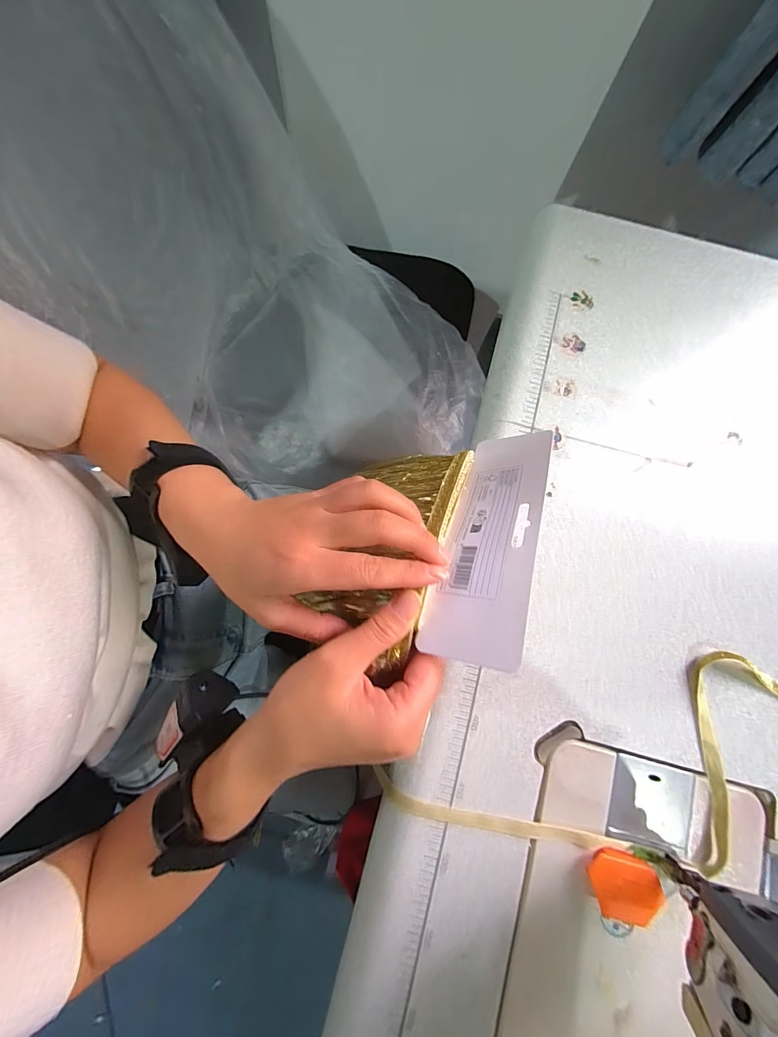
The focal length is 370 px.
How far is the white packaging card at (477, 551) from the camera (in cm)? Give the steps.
Opposite edges: (499, 438), (467, 665)
True size ≈ 13.7 cm
Size in pixels = √((499 − 467)² + (665 − 438)²) = 229 px
Distance = focal length × true size / size in pixels = 370 × 13.7 / 229 = 22.1 cm
